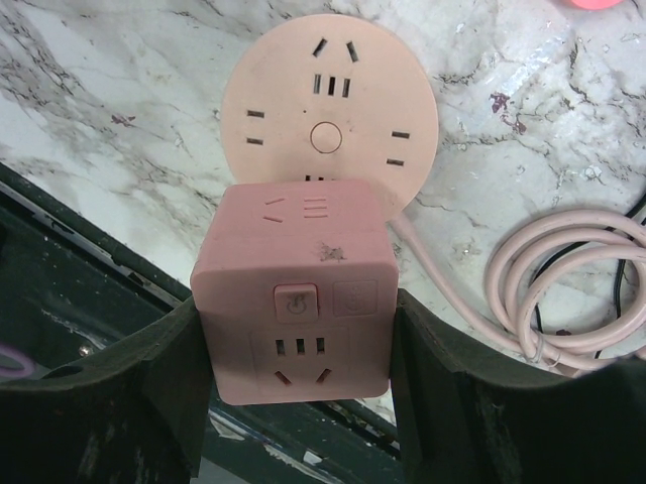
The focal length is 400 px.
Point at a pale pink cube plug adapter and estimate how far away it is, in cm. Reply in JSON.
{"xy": [295, 276], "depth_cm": 11.0}
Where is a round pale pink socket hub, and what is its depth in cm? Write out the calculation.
Pixel: (328, 101)
Edge pixels: (229, 82), (437, 135)
Size in pixels = √((437 - 229)² + (135 - 82)²) = 215 px
Real size ≈ 9.5 cm
Distance from the camera = focal length · real size / size in pixels = 400 · 9.5 / 215 = 17.7 cm
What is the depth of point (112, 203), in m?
0.247
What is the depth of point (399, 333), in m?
0.125
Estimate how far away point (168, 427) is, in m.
0.090
